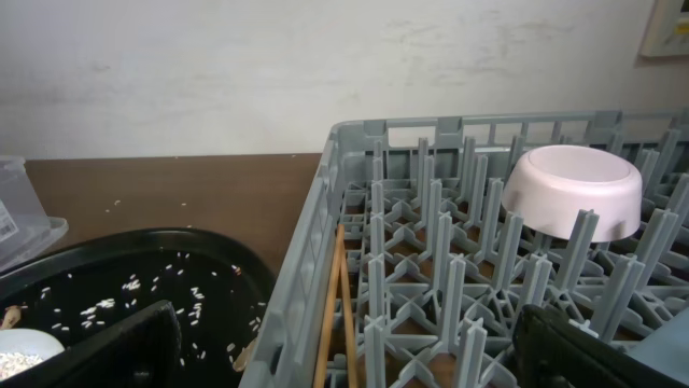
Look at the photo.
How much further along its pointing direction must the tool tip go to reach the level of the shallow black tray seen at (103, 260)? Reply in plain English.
The along-axis distance from the fingertips to the shallow black tray works out to 25.9 centimeters.
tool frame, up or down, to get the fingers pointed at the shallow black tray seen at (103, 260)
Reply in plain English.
To aim directly at the shallow black tray seen at (103, 260), the end effector must shift, in its own frame, down.
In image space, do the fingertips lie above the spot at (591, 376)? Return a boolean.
True.
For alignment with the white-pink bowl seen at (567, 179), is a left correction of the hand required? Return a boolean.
false
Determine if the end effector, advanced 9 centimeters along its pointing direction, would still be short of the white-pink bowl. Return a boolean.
true
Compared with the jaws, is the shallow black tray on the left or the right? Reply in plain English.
With respect to the fingers, the shallow black tray is located on the left.
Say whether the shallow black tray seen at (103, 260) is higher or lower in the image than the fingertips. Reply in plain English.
In the image, the shallow black tray seen at (103, 260) appears higher than the fingertips.
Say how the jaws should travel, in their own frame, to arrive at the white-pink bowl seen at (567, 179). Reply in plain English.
The TCP reaches the white-pink bowl seen at (567, 179) after a tool-frame translation of 19.4 centimeters to the right, 4.3 centimeters down and 20.7 centimeters forward.
